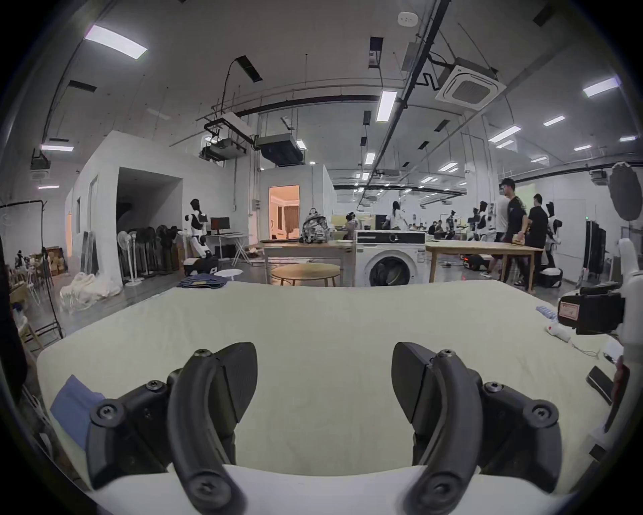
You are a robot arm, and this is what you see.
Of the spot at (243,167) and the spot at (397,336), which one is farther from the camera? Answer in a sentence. The farther one is the spot at (243,167).
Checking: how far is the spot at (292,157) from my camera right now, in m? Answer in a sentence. It's 5.51 m away.
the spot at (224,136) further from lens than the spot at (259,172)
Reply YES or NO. NO.
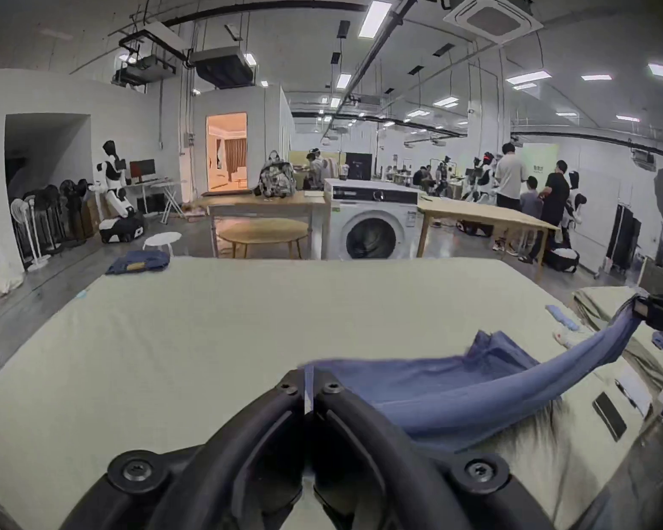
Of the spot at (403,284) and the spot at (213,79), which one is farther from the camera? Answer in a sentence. The farther one is the spot at (213,79).
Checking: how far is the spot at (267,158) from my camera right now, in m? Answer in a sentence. It's 5.69 m away.
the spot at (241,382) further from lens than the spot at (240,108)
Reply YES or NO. NO.
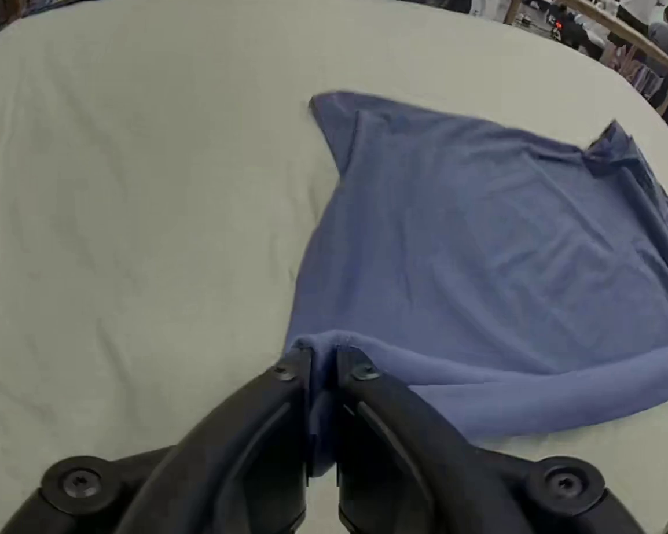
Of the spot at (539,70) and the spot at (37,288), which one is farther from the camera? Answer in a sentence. The farther one is the spot at (539,70).
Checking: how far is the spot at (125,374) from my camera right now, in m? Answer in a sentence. It's 0.19 m away.
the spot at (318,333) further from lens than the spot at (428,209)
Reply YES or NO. NO.
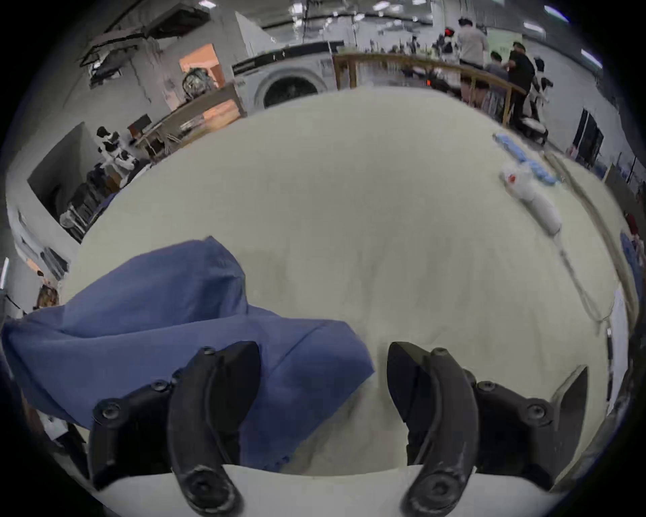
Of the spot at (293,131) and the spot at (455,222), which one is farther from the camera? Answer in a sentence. The farther one is the spot at (293,131).
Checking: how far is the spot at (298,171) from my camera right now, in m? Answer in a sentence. It's 0.26 m away.
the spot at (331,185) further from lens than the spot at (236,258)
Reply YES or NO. YES.
